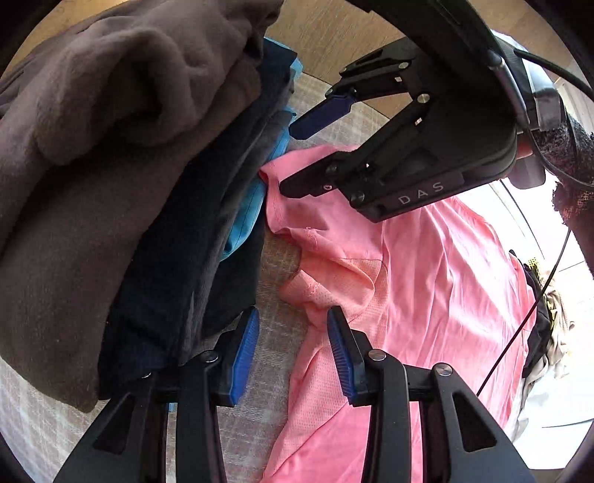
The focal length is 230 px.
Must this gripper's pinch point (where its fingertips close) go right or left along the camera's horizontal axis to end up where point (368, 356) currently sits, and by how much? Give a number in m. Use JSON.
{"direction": "right", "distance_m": 0.025}

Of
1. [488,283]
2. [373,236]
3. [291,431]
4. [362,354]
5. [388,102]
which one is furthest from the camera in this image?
[388,102]

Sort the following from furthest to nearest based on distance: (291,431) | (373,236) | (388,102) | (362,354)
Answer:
(388,102)
(373,236)
(291,431)
(362,354)

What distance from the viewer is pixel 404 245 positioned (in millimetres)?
179

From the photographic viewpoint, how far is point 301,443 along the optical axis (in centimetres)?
10.3

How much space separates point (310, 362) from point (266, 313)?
3.9cm

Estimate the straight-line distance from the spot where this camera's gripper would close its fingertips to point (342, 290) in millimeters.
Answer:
34

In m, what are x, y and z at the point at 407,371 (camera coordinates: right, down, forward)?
(0.039, 0.041, 0.063)

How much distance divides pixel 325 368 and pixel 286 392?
2.8cm

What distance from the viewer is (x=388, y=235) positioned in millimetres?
176

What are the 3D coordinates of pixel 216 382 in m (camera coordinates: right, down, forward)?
(-0.024, 0.041, 0.060)

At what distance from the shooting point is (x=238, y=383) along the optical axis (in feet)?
0.21

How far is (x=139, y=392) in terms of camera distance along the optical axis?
4.8 centimetres

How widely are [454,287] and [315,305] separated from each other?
152 mm

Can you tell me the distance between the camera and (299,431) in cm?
10.4

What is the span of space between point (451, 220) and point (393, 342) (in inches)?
6.72

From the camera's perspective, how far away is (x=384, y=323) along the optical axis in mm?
146

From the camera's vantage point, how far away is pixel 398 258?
0.568ft

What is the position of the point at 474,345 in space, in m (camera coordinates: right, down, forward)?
(0.198, 0.103, 0.174)

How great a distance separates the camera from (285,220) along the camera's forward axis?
0.15 m

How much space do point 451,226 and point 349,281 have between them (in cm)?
17.4

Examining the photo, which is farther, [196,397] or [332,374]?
[332,374]

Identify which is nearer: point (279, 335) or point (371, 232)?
point (279, 335)

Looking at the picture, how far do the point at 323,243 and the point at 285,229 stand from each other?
26 mm

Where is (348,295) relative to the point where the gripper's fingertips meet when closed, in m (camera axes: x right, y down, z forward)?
(0.035, -0.007, 0.011)

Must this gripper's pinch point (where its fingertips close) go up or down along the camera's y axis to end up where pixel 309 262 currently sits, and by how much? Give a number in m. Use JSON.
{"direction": "up", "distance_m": 0.028}

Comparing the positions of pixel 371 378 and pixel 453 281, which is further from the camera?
pixel 453 281
